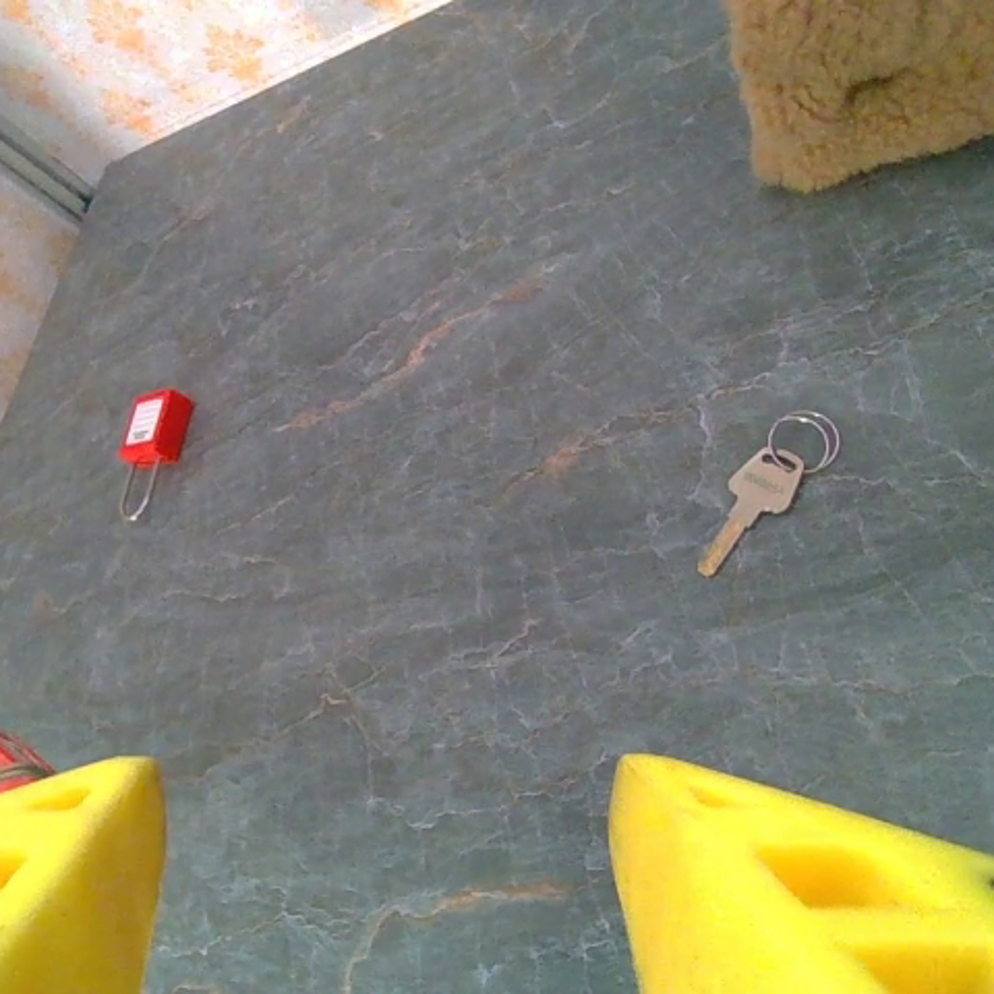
direction to move the small red padlock @ (158, 419) to reach the key @ (765, 487), left or right: right
the depth move for the key @ (765, 487) to reach the small red padlock @ (158, 419), relative to the camera, is farther
